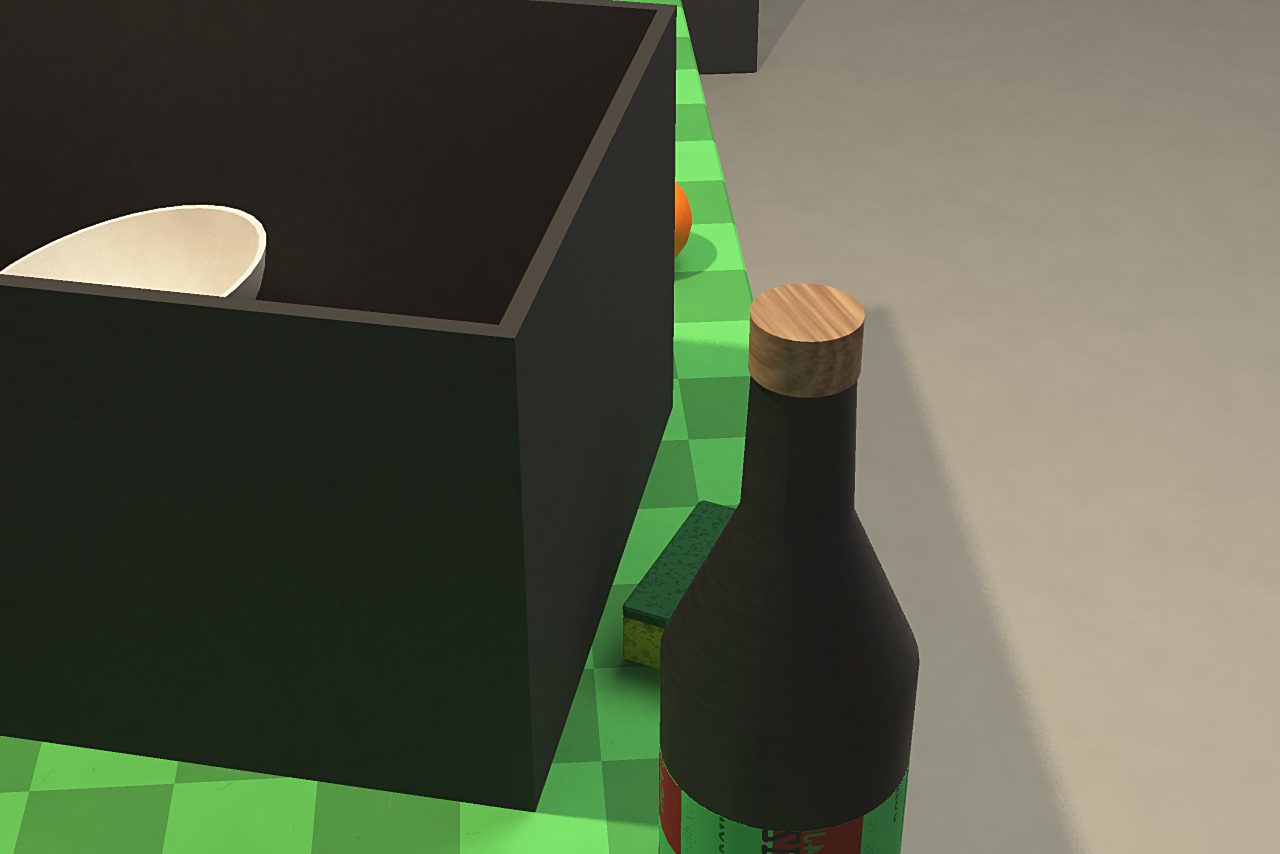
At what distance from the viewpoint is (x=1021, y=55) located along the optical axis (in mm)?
3126

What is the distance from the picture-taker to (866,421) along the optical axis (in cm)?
225.9

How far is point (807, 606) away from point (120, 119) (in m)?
0.580

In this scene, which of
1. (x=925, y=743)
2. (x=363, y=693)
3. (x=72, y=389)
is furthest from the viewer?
(x=925, y=743)

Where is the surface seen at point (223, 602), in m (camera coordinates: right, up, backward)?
(-0.159, -0.067, -0.755)

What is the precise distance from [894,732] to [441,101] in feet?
1.589

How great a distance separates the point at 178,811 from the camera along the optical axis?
2.575ft

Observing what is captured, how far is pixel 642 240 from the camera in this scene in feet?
2.900

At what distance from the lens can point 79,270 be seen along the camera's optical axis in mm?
912

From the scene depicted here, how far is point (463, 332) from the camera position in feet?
2.181

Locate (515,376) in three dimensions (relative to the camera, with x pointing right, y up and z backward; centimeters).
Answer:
(-4.2, 1.7, -67.0)

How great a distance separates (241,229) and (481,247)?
142mm

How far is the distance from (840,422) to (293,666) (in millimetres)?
322

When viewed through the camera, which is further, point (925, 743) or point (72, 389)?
point (925, 743)

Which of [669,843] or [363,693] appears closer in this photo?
[669,843]

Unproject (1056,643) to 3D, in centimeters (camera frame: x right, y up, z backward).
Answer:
(40.7, -21.2, -193.3)

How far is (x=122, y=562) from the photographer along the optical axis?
0.754 m

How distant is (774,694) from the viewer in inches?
21.55

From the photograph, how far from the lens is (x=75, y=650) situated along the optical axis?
0.785m

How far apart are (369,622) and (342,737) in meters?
0.063

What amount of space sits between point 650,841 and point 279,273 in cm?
39.7

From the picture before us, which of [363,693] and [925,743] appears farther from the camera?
[925,743]

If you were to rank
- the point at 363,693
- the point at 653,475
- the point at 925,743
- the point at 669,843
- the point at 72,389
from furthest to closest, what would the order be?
the point at 925,743
the point at 653,475
the point at 363,693
the point at 72,389
the point at 669,843
